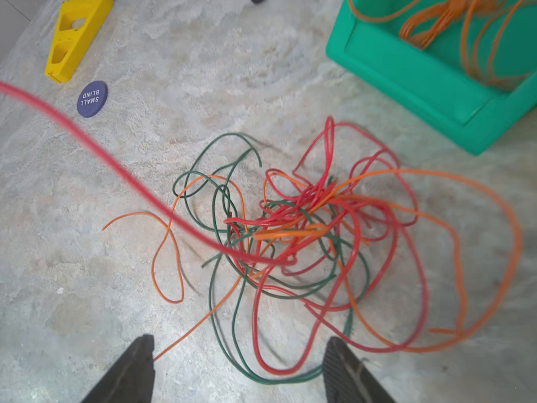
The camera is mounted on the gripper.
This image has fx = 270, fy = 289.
**Question:** Next target the purple disc at 92,96: what gripper-frame move gets the fingertips there, in cm? Digits only. Use signs: + is right and down and forward.
**Answer:** -18.9, -3.6, 30.4

